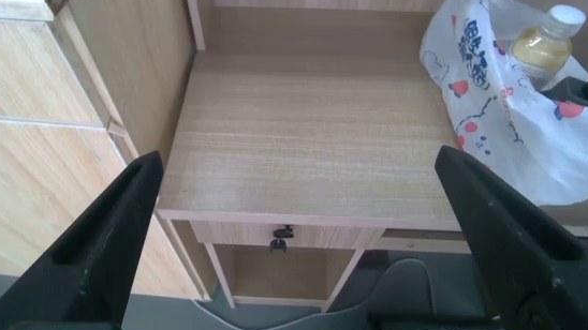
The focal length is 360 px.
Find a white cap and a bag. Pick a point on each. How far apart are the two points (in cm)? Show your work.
White cap: at (563, 19), depth ≈ 38.9 cm
Bag: at (533, 136), depth ≈ 38.2 cm
Offset in the image plane ≈ 13.5 cm
Depth offset = 38.9 − 38.2 = 0.7 cm
Straight-line distance = √(offset in the image plane² + depth offset²) = √(13.5² + 0.7²) = 13.5 cm
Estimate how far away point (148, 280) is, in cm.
88.4
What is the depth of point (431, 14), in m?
0.68
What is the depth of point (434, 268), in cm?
109.2
